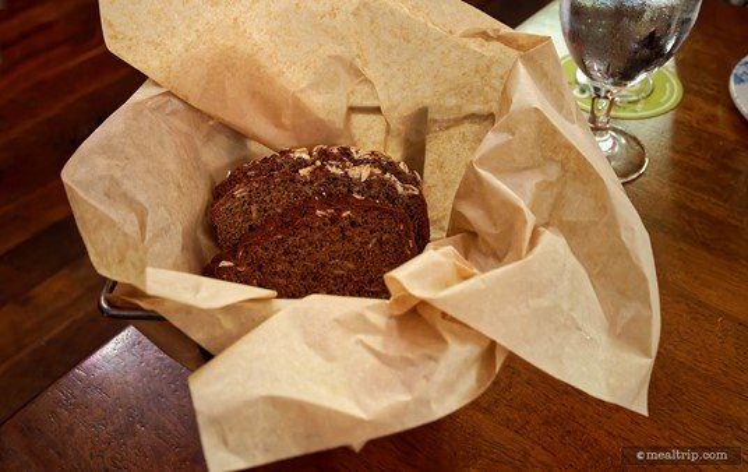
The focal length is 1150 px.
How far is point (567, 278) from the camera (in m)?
0.51
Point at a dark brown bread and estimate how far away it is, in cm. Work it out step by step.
Position in the image: (307, 183)
Opposite edges: (215, 197), (419, 180)
Size in the image = √((419 − 215)² + (197 − 180)²) = 205 px
Actual size ≈ 10.7 cm
Distance from the camera = focal length × actual size ÷ size in the image = 1150 × 10.7 ÷ 205 = 60.0 cm
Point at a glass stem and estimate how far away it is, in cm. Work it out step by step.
Position in the image: (602, 116)
Opposite edges: (599, 85), (604, 151)
Size in the image = √((604 − 599)² + (151 − 85)²) = 66 px
Actual size ≈ 4.1 cm
Distance from the camera = focal length × actual size ÷ size in the image = 1150 × 4.1 ÷ 66 = 71.4 cm
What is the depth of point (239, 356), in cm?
48.7
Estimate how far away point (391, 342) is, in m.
0.50
